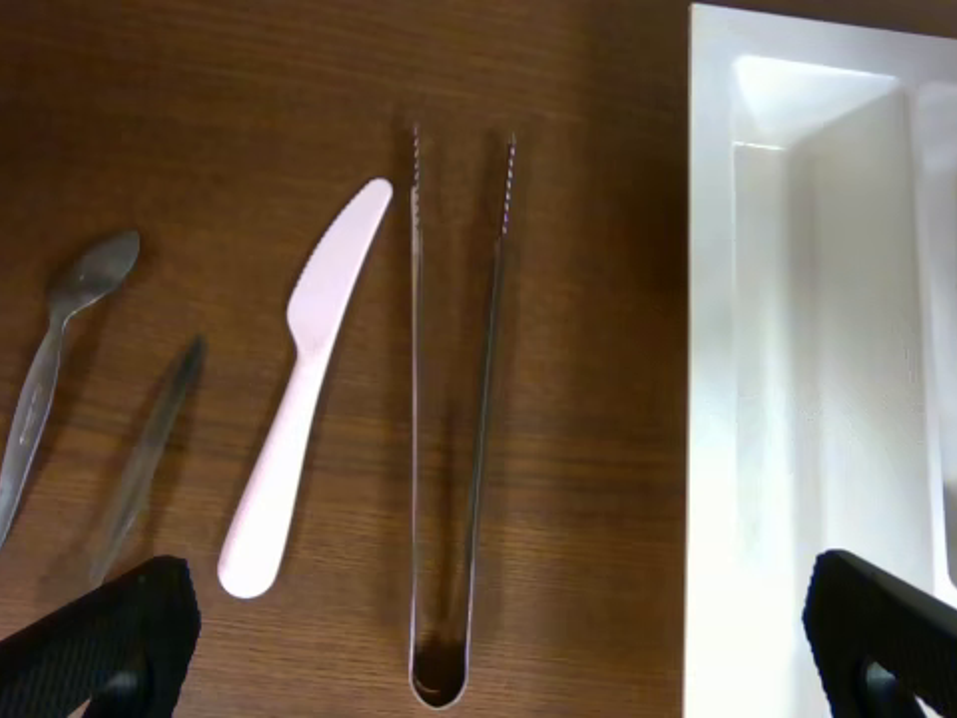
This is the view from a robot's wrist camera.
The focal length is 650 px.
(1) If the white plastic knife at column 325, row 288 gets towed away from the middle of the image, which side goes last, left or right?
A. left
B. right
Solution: B
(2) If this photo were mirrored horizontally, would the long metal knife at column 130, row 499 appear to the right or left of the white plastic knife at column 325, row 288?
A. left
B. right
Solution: B
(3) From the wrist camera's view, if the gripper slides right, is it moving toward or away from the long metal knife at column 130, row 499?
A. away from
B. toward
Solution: A
